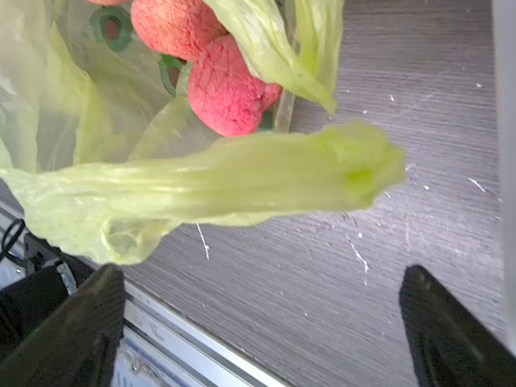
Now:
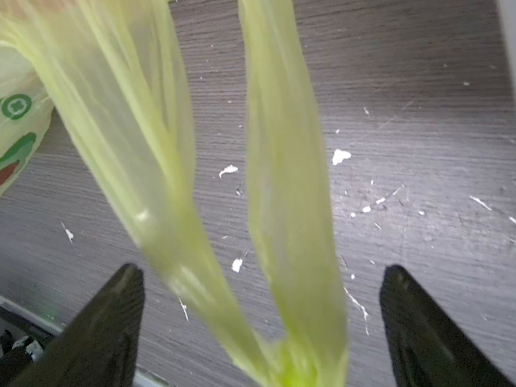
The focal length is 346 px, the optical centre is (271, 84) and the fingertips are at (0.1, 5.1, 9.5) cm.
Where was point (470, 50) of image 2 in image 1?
[485, 58]
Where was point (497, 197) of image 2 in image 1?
[491, 181]
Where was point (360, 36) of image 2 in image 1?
[395, 35]
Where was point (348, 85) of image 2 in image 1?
[380, 75]
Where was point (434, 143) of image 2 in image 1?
[445, 131]
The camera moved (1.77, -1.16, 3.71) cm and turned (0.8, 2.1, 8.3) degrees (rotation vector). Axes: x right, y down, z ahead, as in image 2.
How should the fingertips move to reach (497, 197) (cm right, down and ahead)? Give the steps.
In image 1: (491, 181)
Lens distortion: small
Without the rotation = (491, 181) rotated by (-0.8, -2.1, -8.3) degrees = (486, 153)
Parallax in y = 153 - 197 = -44 px
Pixels from centre = 153 - 84 = 69 px
Depth = (focal length * move down - pixels from centre * move ahead) / parallax = (346 * (-1.16) - 69 * 3.71) / (-44) = (-401.36 - 255.99) / (-44) = -657.35 / (-44) = 14.9 cm
Right of the camera: about 9.8 cm
Down from the camera: about 4.5 cm
From the fingertips = (right, down, depth) - fingertips = (9.8, 4.5, 14.9) - (0.1, 5.1, 9.5) = (9.7, -0.6, 5.4) cm
Between the fingers? no
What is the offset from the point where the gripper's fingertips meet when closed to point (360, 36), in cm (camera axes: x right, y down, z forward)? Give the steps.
In image 1: (395, 35)
Lens distortion: small, but non-square pixels can throw off triangulation
Estimated depth: about 16.6 cm
Right of the camera = (x - centre x) * depth / focal length = (360 - 271) * 16.6 / 346 = 4.3 cm
Down from the camera = (y - centre y) * depth / focal length = (36 - 84) * 16.6 / 346 = -2.3 cm
From the fingertips = (right, down, depth) - fingertips = (4.3, -2.3, 16.6) - (0.1, 5.1, 9.5) = (4.2, -7.4, 7.1) cm
Between the fingers? no
